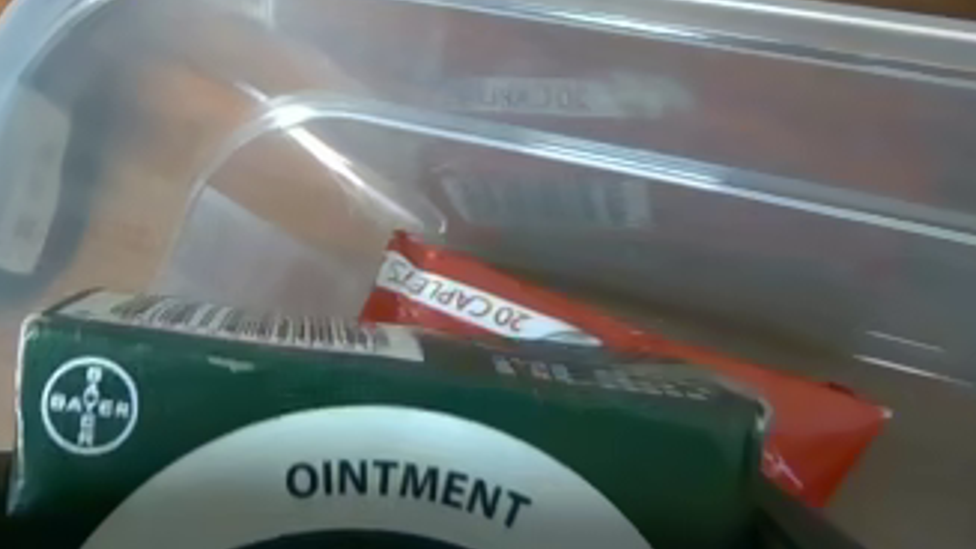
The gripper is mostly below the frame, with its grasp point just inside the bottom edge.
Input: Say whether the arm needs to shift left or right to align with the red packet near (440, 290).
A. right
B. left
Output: A.
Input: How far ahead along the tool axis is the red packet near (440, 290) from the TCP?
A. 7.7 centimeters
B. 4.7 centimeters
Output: B.
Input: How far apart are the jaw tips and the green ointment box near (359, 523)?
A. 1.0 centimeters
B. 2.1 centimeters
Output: B.
